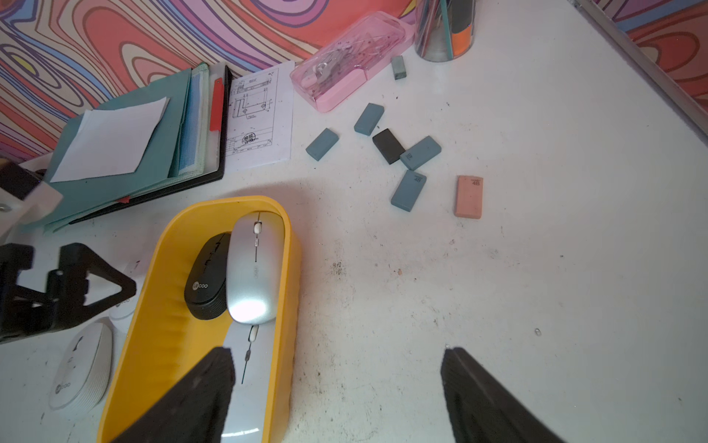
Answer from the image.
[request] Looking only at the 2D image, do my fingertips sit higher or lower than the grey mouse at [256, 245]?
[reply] In the 2D image, the fingertips appear lower than the grey mouse at [256, 245].
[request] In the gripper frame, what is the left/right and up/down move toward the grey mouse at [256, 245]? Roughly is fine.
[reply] The in-plane displacement from the gripper axis to the grey mouse at [256, 245] amounts to 9 cm left and 5 cm down.
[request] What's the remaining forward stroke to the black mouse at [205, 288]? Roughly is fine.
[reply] Around 16 cm forward.
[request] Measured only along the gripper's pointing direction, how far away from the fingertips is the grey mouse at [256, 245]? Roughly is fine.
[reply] 16 cm more.
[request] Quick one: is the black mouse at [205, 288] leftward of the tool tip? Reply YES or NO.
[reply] YES
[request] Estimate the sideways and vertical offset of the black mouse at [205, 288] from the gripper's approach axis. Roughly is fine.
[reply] Move the gripper 16 cm left and 11 cm down.
